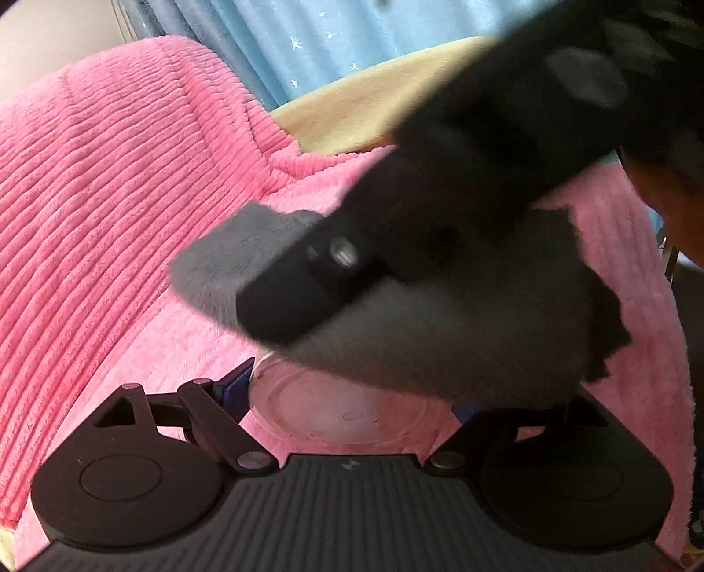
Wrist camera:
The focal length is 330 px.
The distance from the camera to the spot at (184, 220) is forty-eight centimetres.
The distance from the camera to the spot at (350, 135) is fifty-nine centimetres.
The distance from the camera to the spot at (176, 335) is thirty-five centimetres.
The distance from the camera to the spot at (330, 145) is sixty-two centimetres.
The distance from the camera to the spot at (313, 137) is sixty-two centimetres.
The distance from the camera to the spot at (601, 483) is five centimetres.
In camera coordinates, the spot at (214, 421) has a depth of eight centimetres.
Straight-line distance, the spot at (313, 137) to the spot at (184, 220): thirty-one centimetres.
